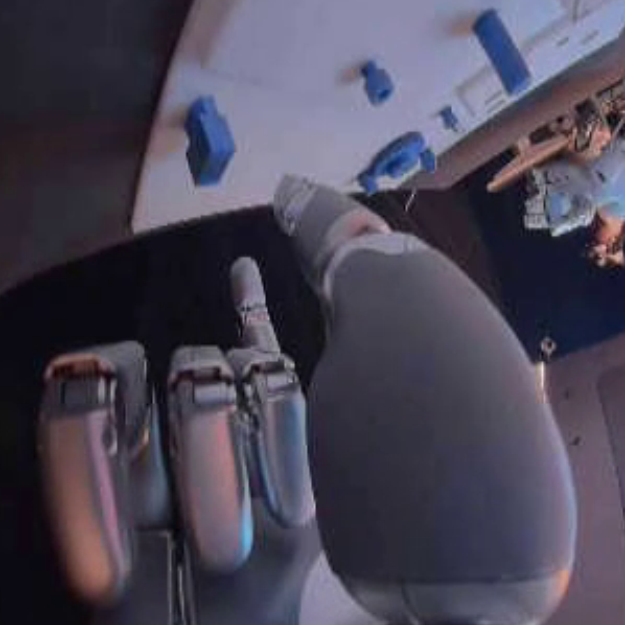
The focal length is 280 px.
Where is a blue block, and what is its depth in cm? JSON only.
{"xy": [210, 143], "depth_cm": 9.5}
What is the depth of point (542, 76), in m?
0.221
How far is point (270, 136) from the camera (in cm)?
15.0
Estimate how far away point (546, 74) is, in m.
0.217
